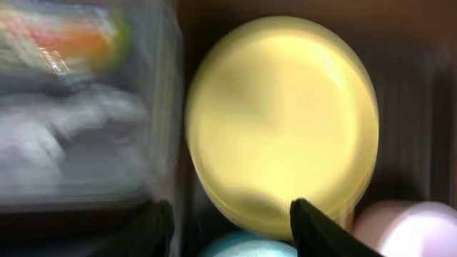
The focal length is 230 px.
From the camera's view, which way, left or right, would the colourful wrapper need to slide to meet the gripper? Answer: right
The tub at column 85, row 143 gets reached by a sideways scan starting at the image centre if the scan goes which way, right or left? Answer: left
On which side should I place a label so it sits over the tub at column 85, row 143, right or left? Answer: left
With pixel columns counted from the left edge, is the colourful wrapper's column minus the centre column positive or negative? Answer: negative
